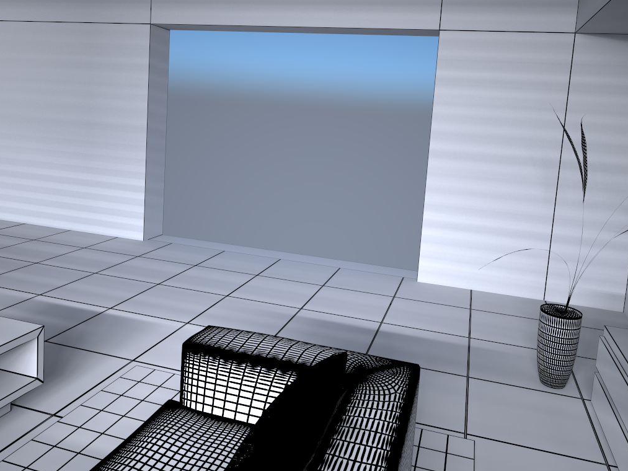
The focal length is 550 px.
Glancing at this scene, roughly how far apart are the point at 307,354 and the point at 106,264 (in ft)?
10.8

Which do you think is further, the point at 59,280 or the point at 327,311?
the point at 59,280

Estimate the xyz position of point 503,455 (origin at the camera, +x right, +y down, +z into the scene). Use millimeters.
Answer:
(837, 965, 2543)

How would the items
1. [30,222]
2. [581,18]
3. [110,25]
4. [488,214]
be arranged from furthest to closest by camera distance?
[30,222]
[110,25]
[488,214]
[581,18]

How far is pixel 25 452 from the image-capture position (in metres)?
2.33

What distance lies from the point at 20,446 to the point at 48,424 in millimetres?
166

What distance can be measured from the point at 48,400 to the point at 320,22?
144 inches

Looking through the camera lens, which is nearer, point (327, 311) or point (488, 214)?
point (327, 311)

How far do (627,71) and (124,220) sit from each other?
4875mm

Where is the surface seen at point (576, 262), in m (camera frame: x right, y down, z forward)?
(2.18, 0.22, 4.58)

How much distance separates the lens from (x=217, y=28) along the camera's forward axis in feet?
17.4

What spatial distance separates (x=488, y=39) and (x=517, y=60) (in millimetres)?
301

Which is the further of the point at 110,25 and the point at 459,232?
the point at 110,25

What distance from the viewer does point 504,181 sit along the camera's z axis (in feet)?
15.1

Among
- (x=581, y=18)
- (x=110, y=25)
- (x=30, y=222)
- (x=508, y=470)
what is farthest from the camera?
(x=30, y=222)

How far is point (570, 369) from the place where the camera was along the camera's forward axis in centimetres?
312

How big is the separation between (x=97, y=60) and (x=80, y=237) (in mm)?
1851

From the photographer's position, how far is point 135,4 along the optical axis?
527cm

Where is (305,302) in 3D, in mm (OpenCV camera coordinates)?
(-67, 506, 4282)

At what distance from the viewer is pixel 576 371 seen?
3420 mm

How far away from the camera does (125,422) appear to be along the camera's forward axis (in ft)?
8.47

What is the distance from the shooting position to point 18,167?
6.05 meters

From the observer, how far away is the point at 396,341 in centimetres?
368
